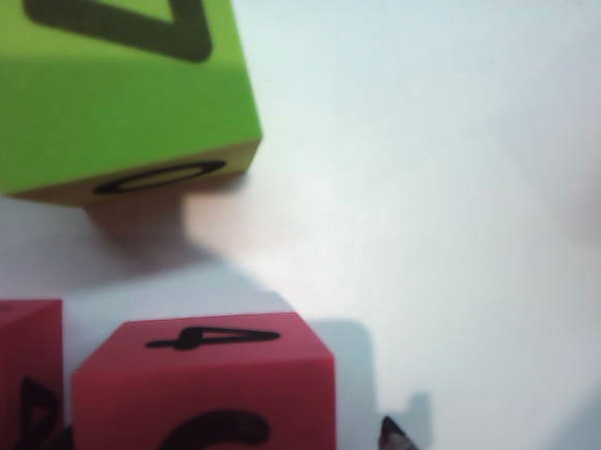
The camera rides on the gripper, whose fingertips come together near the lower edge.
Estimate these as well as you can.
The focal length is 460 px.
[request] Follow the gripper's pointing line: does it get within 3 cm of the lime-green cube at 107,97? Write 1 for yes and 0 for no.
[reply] 0
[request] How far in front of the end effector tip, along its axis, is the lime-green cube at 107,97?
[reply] 2.3 cm
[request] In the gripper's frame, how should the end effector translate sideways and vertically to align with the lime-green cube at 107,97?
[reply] left: 2.3 cm; up: 6.2 cm
